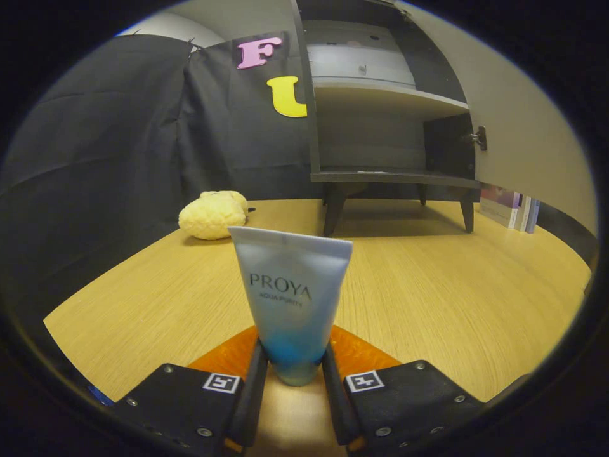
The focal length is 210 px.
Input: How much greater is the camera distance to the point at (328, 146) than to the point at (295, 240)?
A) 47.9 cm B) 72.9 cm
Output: A) 47.9 cm
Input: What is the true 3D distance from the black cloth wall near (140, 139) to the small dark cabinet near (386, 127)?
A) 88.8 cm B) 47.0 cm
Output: A) 88.8 cm
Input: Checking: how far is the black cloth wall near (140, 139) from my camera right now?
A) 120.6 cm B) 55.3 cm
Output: B) 55.3 cm
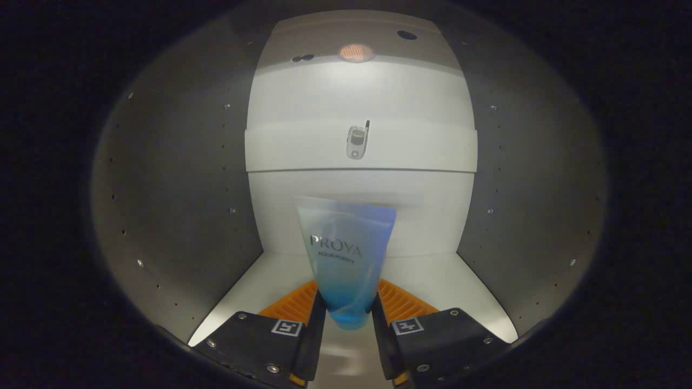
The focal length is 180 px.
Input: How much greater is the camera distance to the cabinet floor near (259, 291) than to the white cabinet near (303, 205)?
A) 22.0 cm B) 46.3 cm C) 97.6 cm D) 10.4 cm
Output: D) 10.4 cm
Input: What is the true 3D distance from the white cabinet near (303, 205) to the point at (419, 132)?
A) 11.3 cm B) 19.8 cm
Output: B) 19.8 cm
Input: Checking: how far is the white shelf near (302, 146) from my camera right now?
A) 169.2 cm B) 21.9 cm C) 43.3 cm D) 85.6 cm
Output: B) 21.9 cm
